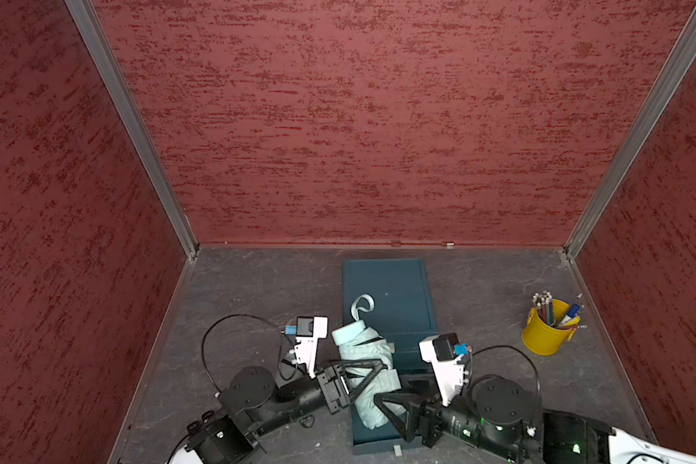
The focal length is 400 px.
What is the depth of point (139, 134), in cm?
95.7
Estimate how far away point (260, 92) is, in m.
0.894
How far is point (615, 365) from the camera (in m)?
1.028
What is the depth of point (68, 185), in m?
0.754
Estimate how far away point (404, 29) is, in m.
0.794
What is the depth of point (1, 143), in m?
0.612
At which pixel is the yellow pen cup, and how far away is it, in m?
(560, 308), 0.977 m
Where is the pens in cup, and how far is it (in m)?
(544, 300), 0.894 m
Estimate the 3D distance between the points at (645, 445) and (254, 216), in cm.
105.2
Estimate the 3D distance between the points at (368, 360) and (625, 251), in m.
0.811
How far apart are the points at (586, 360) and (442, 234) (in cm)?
52.2
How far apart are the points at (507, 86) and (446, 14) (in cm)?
21.1
